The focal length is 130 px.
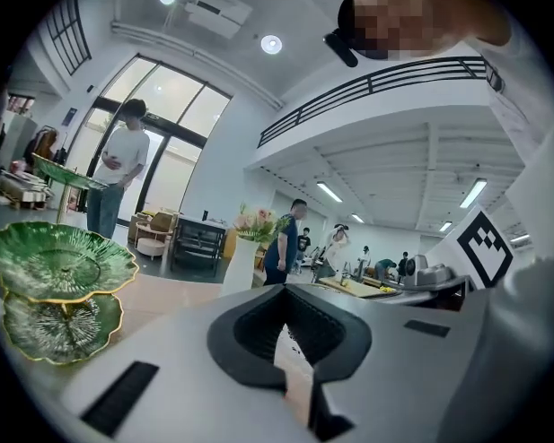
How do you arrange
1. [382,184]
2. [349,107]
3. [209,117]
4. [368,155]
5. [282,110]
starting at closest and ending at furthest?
[349,107] → [368,155] → [382,184] → [209,117] → [282,110]

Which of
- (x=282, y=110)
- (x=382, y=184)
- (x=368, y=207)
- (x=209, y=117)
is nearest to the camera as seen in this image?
(x=382, y=184)

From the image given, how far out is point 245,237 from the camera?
39.3cm

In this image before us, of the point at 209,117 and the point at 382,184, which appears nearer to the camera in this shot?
the point at 382,184

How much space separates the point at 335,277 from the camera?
1.963 metres

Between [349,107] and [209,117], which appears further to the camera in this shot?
[209,117]

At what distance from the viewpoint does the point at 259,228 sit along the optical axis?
38.0 cm

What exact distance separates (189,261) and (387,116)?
11.171ft

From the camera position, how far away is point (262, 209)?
378mm

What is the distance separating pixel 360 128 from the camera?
1.307 m

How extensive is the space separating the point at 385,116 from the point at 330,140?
0.827 m

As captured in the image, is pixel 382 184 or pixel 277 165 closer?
pixel 382 184

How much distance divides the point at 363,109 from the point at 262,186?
321.7 cm

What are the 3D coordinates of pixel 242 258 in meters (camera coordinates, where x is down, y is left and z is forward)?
(0.114, 0.104, 0.400)

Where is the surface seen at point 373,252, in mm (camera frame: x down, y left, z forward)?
(1352, -4134, 5044)

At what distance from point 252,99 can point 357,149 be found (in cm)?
368.2

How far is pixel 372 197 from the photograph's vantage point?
11.421 feet

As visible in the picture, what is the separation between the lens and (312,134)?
1.755 meters

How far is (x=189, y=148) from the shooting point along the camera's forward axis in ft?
9.576

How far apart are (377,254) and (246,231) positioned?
6404 mm

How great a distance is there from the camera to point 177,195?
2.910 meters

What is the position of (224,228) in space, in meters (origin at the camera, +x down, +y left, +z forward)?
(0.103, 0.790, 1.994)

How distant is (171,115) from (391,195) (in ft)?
19.937
